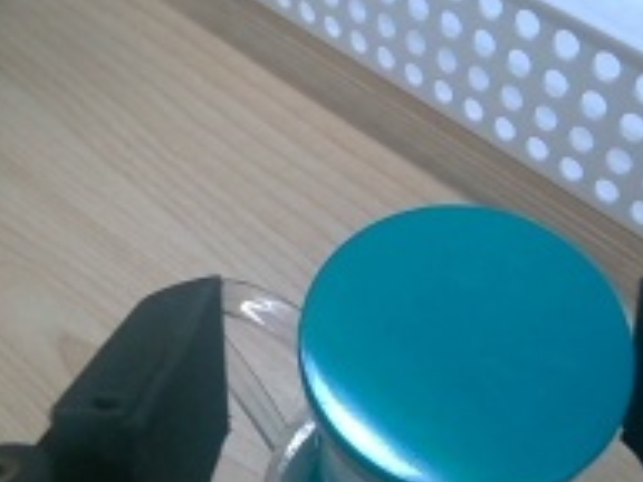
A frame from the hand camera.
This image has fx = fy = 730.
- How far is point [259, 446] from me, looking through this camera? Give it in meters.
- 0.205 meters
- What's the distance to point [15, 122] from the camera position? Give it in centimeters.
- 28.9 centimeters
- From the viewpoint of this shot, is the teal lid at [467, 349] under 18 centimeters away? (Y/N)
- Y
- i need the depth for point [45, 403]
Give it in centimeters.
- 21.5 centimeters
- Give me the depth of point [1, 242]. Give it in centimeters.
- 25.3 centimeters
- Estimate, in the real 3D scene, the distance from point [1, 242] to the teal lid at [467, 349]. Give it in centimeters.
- 20.6 centimeters
